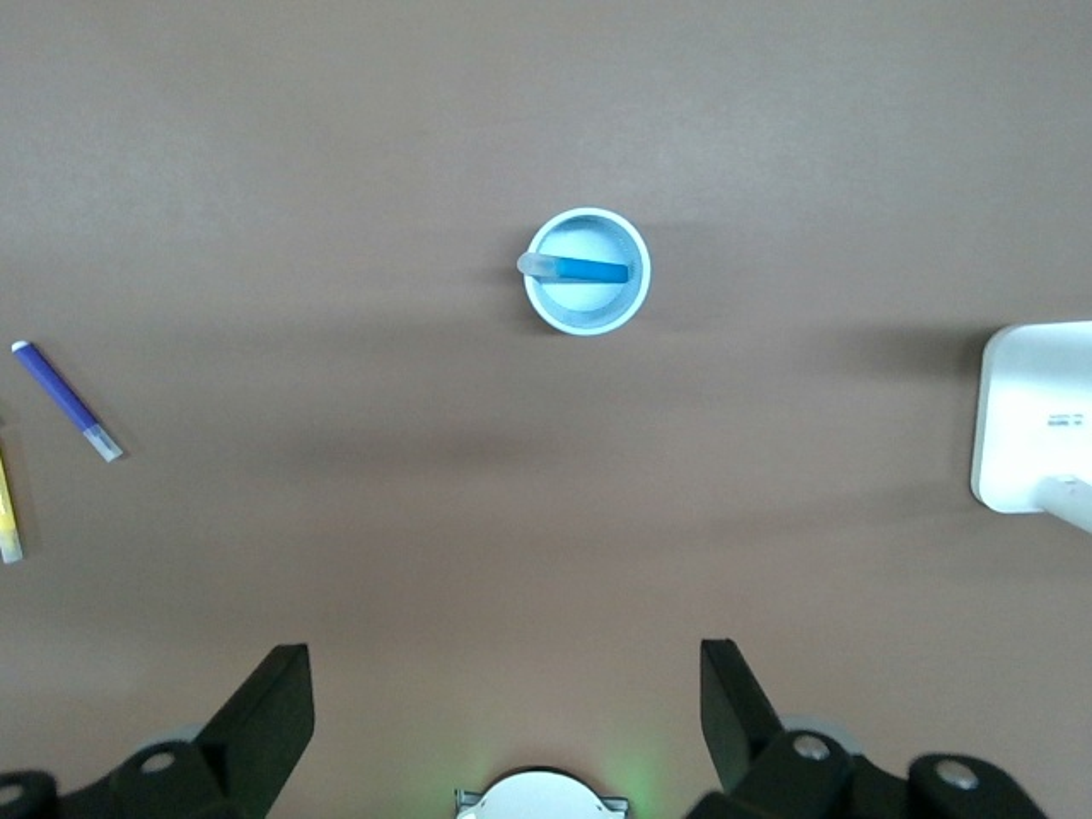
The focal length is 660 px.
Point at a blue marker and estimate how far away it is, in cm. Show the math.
Position in the image: (40, 367)
Edge pixels: (18, 342), (117, 457)
Span in pixels = √((117 - 18)² + (457 - 342)²) = 152 px
Physical span ≈ 13.2 cm
Depth = focal length × physical span / span in pixels = 660 × 13.2 / 152 = 57.3 cm
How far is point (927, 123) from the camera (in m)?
0.517
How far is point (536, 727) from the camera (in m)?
0.691
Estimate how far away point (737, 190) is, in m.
0.538
